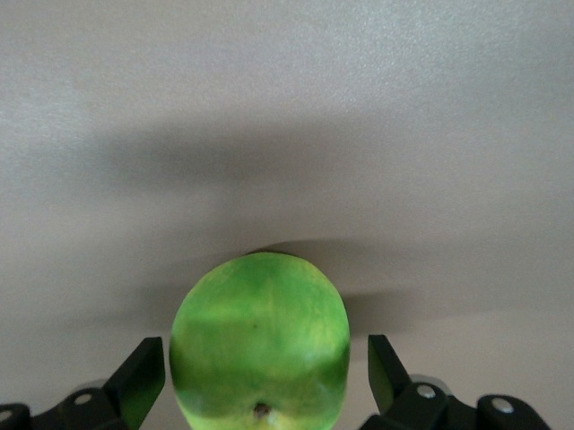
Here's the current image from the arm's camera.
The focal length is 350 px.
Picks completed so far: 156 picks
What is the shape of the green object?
Roughly round
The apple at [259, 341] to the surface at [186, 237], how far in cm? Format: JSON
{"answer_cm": 7.5}
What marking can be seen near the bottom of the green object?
A small dark brown spot
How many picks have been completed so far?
156 picks have been completed so far.
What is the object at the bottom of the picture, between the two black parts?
An apple
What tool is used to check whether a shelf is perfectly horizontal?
A spirit level
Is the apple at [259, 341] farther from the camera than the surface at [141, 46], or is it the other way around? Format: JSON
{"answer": "surface at [141, 46]"}
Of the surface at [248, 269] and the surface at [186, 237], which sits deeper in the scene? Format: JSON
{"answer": "surface at [186, 237]"}
